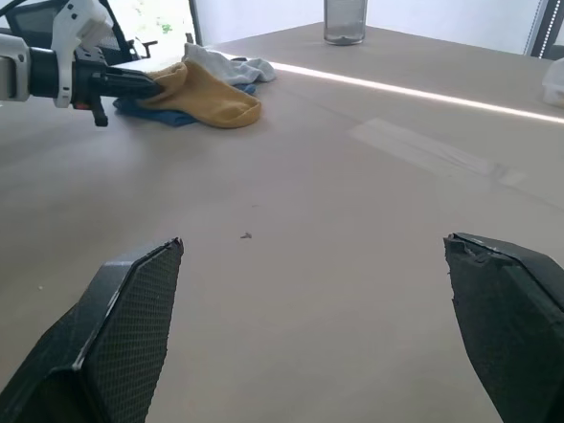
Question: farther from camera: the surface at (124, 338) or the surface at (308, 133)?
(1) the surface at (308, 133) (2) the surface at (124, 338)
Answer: (1)

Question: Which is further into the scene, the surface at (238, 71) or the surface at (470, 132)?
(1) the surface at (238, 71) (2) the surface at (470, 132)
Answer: (1)

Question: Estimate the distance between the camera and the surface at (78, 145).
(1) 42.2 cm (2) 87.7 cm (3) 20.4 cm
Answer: (1)

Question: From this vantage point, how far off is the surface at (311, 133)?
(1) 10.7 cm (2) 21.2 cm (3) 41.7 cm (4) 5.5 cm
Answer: (3)

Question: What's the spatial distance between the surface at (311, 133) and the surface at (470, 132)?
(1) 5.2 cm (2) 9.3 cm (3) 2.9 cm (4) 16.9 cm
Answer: (4)

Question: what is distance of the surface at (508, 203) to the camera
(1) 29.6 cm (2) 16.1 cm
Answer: (1)

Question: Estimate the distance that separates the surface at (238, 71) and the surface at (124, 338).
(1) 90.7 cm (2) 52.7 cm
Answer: (2)

